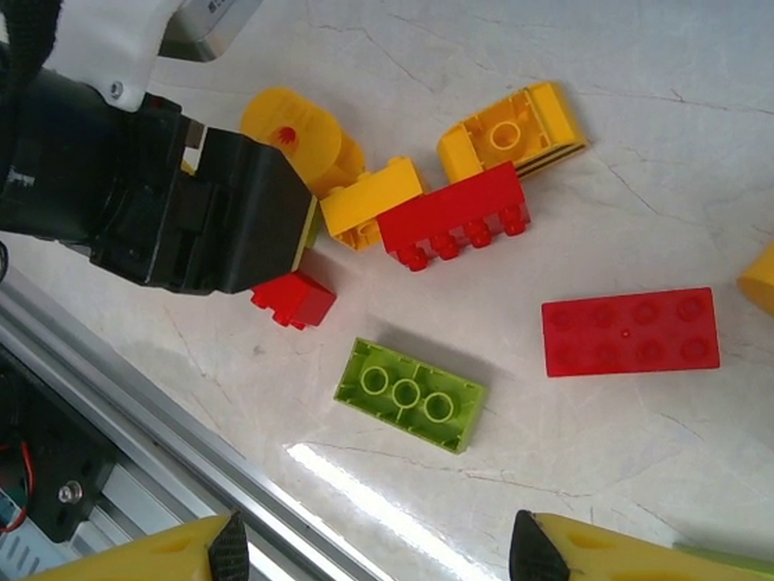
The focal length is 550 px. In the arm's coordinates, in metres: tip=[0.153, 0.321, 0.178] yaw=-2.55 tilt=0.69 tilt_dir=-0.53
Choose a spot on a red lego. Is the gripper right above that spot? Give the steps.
Red lego: at (299, 303)
Going straight down, the gripper lands at: (503, 465)
Error right in the image ≈ -0.087 m
Error up in the image ≈ 0.077 m
Image right, in the arm's axes = (cos(yaw), sin(yaw)) = (cos(-2.55), sin(-2.55)) = (-0.830, -0.558)
Image up, in the arm's axes = (-sin(yaw), cos(yaw)) = (0.558, -0.830)
Move = error right × image right + error up × image up = -0.087 × (-0.830, -0.558) + 0.077 × (0.558, -0.830) = (0.115, -0.015) m
Goal = tip + move = (0.153, 0.321) + (0.115, -0.015) = (0.268, 0.306) m
Distance to move = √(0.115² + (-0.015)²) = 0.116 m
Lined up (within 0.02 m)? 0.116 ≥ 0.02, so no
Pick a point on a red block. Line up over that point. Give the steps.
Red block: at (649, 330)
Going straight down, the gripper lands at: (503, 465)
Error right in the image ≈ 0.062 m
Error up in the image ≈ 0.055 m
Image right, in the arm's axes = (cos(yaw), sin(yaw)) = (cos(-2.55), sin(-2.55)) = (-0.830, -0.558)
Image up, in the arm's axes = (-sin(yaw), cos(yaw)) = (0.558, -0.830)
Move = error right × image right + error up × image up = 0.062 × (-0.830, -0.558) + 0.055 × (0.558, -0.830) = (-0.021, -0.080) m
Goal = tip + move = (0.153, 0.321) + (-0.021, -0.080) = (0.132, 0.241) m
Distance to move = √((-0.021)² + (-0.080)²) = 0.083 m
Lined up before the move (within 0.02 m)? 0.083 ≥ 0.02, so no
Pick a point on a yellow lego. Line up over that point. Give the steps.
Yellow lego: at (532, 131)
Going straight down, the gripper lands at: (503, 465)
Error right in the image ≈ 0.023 m
Error up in the image ≈ 0.146 m
Image right, in the arm's axes = (cos(yaw), sin(yaw)) = (cos(-2.55), sin(-2.55)) = (-0.830, -0.558)
Image up, in the arm's axes = (-sin(yaw), cos(yaw)) = (0.558, -0.830)
Move = error right × image right + error up × image up = 0.023 × (-0.830, -0.558) + 0.146 × (0.558, -0.830) = (0.062, -0.134) m
Goal = tip + move = (0.153, 0.321) + (0.062, -0.134) = (0.215, 0.187) m
Distance to move = √(0.062² + (-0.134)²) = 0.148 m
Lined up before the move (within 0.02 m)? 0.148 ≥ 0.02, so no
